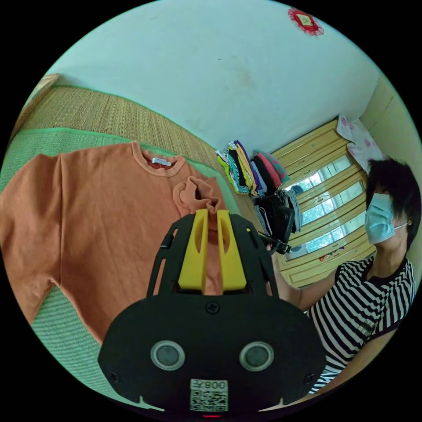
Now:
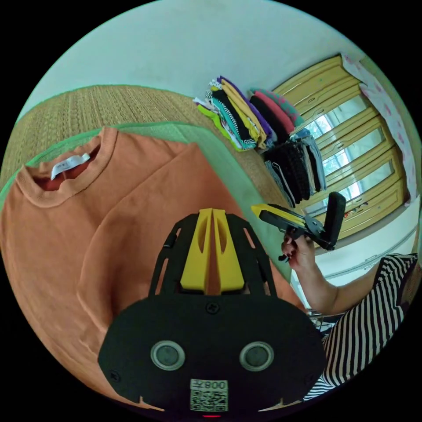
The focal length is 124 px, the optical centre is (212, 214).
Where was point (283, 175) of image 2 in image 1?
[266, 217]
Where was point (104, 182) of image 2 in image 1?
[176, 180]
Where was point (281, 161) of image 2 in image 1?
[267, 207]
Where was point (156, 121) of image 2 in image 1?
[196, 161]
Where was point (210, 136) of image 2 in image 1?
[221, 178]
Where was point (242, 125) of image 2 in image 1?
[242, 176]
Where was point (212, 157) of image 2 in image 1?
[221, 191]
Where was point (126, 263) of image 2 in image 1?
[180, 217]
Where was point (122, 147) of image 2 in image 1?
[184, 169]
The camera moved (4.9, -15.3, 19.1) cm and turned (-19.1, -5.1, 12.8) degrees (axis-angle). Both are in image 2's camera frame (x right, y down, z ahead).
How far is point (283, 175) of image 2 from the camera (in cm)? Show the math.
In image 1: (266, 217)
Lens distortion: too large to triangulate
Estimated depth ~ 73.2 cm
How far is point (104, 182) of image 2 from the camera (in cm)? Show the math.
In image 1: (176, 180)
Lens distortion: too large to triangulate
Estimated depth ~ 14.6 cm
